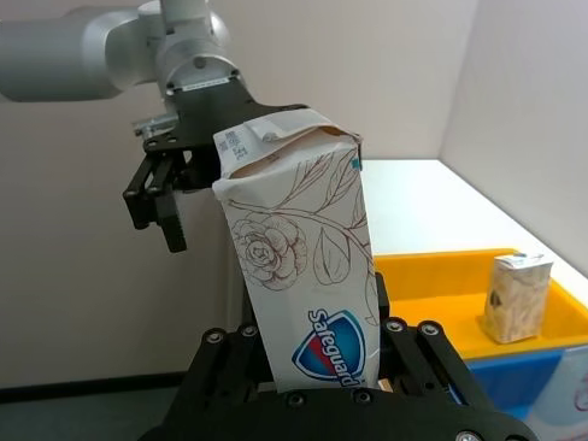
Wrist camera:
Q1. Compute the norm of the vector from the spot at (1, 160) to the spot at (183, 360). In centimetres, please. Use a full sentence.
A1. Measured in 3D, the distance from the spot at (1, 160) to the spot at (183, 360) is 63.1 cm.

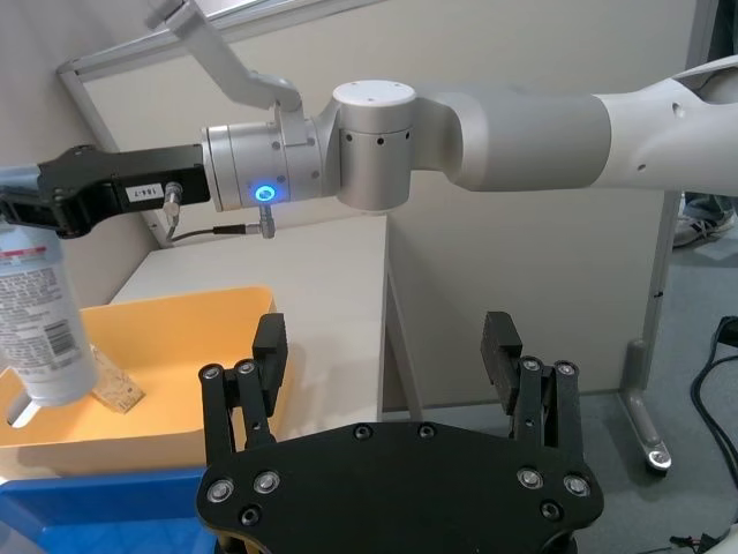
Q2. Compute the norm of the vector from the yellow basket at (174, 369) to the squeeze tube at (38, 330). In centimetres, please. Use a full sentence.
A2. Measured in 3D, the distance from the yellow basket at (174, 369) to the squeeze tube at (38, 330) is 32.8 cm.

